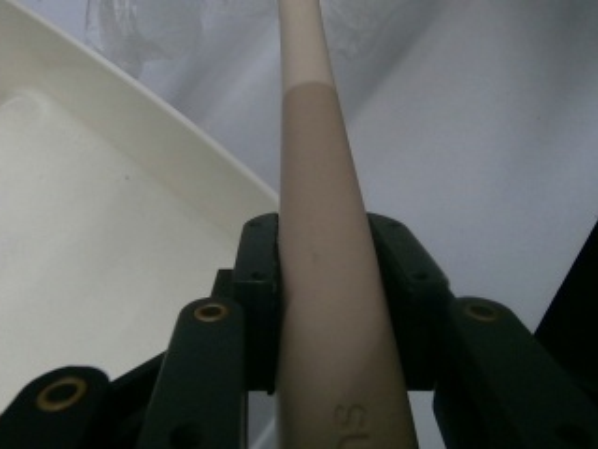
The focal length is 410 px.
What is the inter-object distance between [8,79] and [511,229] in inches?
12.96

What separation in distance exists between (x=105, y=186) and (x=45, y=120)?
70 millimetres

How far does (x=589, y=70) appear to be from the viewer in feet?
0.892

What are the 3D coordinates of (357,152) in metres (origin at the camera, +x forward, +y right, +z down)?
(0.253, 0.036, -0.044)

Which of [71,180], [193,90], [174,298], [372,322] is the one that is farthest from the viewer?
[193,90]

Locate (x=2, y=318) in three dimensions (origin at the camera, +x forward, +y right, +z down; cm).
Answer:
(21.7, -16.7, 5.3)

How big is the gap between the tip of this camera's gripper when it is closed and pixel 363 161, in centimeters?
14.9

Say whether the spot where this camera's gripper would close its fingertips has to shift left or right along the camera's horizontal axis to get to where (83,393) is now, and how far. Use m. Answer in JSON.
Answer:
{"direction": "left", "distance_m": 0.036}

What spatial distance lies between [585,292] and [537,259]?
0.029m

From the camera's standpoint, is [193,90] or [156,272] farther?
[193,90]

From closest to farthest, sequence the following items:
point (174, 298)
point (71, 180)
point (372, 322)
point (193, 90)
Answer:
point (372, 322)
point (174, 298)
point (71, 180)
point (193, 90)

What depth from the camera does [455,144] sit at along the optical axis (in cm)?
25.4

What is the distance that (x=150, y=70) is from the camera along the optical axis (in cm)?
28.0

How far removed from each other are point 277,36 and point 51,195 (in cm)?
18.7

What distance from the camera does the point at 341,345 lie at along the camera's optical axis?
62mm

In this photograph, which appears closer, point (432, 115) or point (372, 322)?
point (372, 322)

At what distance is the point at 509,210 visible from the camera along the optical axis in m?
0.237

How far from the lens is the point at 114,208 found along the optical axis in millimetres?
240

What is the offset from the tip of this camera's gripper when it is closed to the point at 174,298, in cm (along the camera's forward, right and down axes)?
(10.7, -7.3, 3.4)

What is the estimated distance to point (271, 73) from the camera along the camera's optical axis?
10.89 inches

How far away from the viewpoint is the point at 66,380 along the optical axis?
0.058m

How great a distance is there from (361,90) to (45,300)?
0.762ft

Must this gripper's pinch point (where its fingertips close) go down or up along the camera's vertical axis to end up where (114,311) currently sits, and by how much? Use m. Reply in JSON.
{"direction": "down", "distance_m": 0.042}

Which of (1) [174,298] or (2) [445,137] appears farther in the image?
(2) [445,137]

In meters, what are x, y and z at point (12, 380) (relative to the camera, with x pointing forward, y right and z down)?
(0.206, -0.153, 0.083)

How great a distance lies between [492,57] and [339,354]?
28.2 cm

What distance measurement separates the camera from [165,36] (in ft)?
0.955
